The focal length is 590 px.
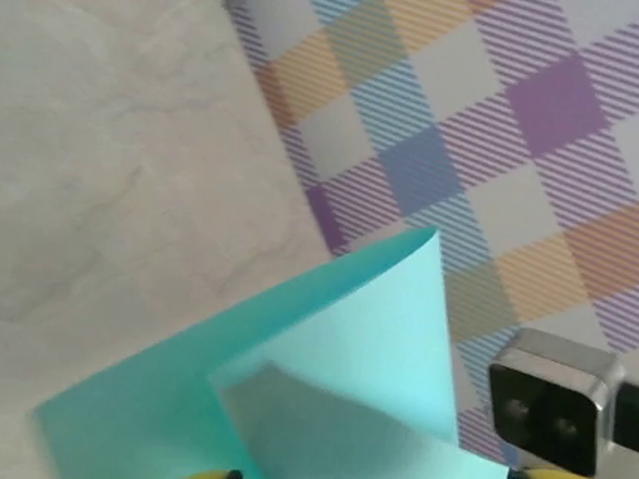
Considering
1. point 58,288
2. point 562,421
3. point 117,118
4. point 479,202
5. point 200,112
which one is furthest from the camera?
point 479,202

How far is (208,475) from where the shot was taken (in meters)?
0.086

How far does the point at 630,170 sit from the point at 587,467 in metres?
0.518

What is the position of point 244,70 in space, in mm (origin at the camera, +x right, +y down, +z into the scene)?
(-88, -199, 718)

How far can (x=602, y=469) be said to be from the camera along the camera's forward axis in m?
0.192

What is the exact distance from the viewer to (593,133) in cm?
63.2

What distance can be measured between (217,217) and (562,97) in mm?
399

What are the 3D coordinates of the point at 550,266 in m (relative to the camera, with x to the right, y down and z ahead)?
(0.273, 0.032, 0.672)

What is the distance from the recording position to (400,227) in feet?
2.474

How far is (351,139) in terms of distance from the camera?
0.770m

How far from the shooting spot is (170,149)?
561 millimetres

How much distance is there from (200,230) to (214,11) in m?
0.307

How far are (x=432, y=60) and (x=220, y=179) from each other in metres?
0.299

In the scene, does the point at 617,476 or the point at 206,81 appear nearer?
the point at 617,476

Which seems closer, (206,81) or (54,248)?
(54,248)

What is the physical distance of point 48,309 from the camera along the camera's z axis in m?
0.404

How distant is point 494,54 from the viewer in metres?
0.671

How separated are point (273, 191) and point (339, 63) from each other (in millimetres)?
208

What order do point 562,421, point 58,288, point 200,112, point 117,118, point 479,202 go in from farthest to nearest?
point 479,202, point 200,112, point 117,118, point 58,288, point 562,421

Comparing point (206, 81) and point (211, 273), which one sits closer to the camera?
point (211, 273)

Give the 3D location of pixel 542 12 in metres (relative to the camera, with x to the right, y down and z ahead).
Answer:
(0.247, -0.250, 0.641)

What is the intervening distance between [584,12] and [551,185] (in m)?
0.187

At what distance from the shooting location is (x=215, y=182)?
59.5 centimetres
